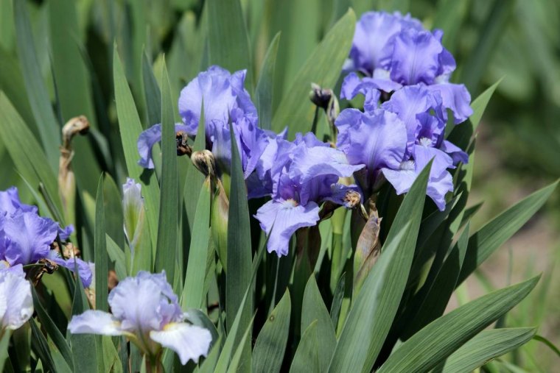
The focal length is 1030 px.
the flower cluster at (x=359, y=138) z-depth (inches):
22.2
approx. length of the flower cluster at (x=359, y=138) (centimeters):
18.6
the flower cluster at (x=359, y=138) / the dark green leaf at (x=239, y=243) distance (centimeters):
8.8
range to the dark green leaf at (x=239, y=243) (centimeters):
54.5
